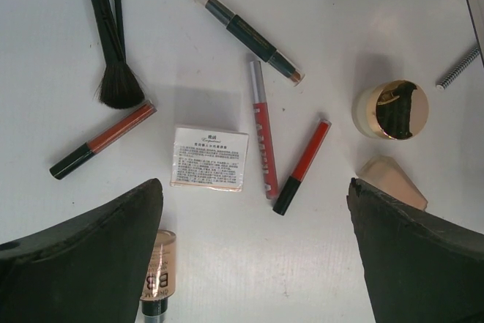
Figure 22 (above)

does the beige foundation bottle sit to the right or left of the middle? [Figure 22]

left

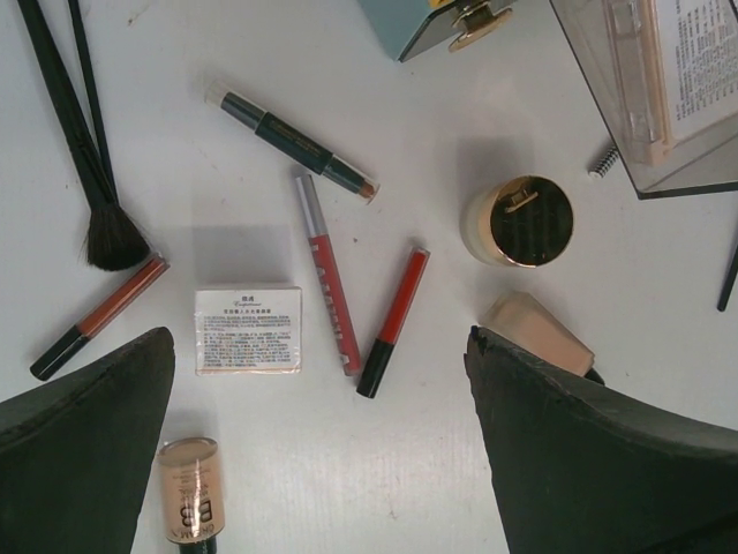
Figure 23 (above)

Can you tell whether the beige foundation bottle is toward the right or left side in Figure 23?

left

